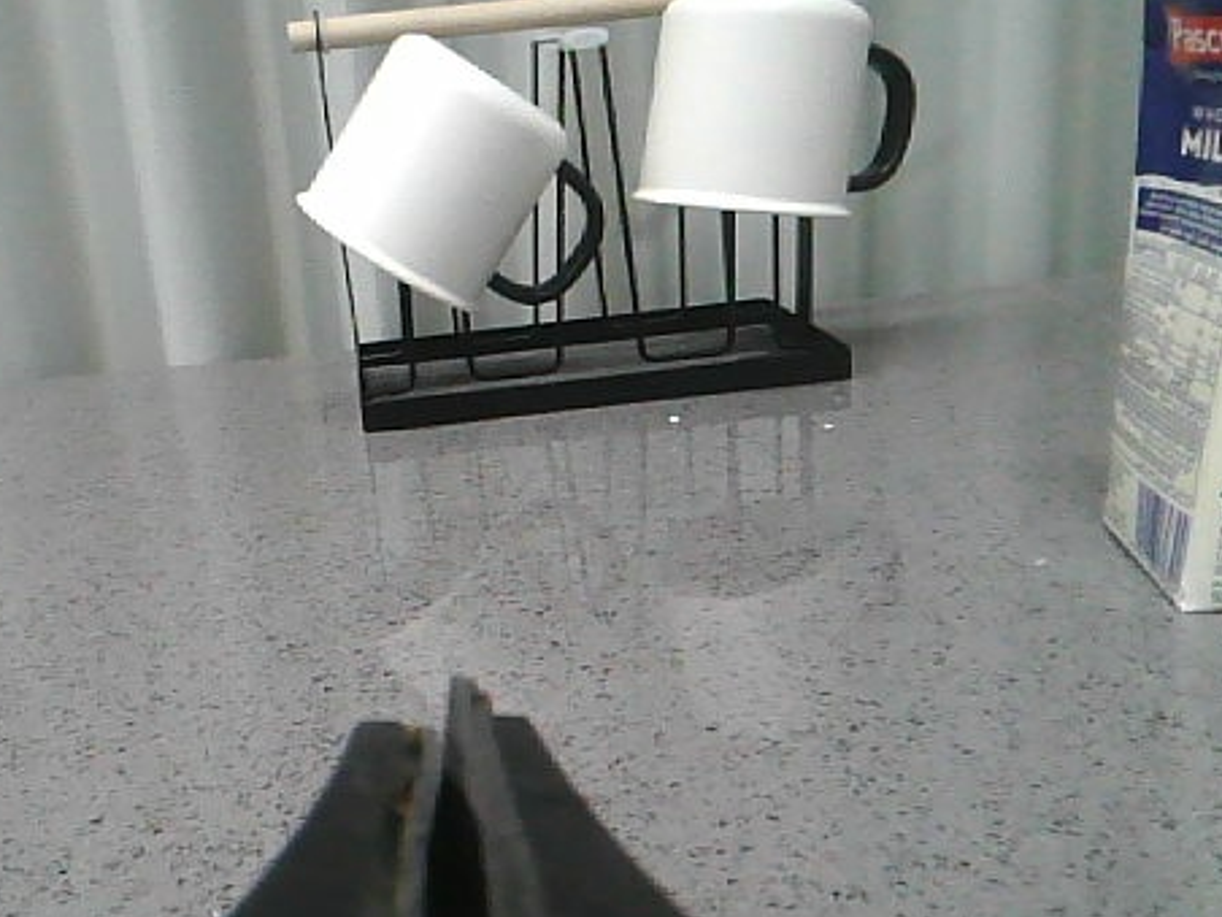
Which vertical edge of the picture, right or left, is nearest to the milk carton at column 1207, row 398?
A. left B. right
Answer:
B. right
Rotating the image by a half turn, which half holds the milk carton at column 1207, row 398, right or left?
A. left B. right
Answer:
A. left
